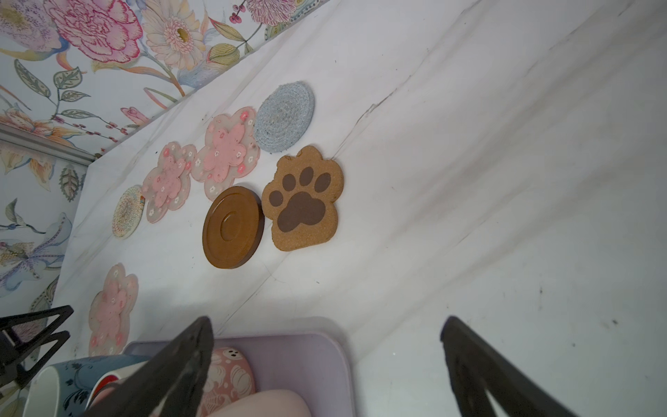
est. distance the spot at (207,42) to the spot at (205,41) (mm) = 5
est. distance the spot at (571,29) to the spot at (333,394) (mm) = 375
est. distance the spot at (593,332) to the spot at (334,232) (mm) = 204
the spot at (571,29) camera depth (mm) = 206
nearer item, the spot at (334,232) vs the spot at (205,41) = spot at (334,232)
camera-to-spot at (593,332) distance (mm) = 155
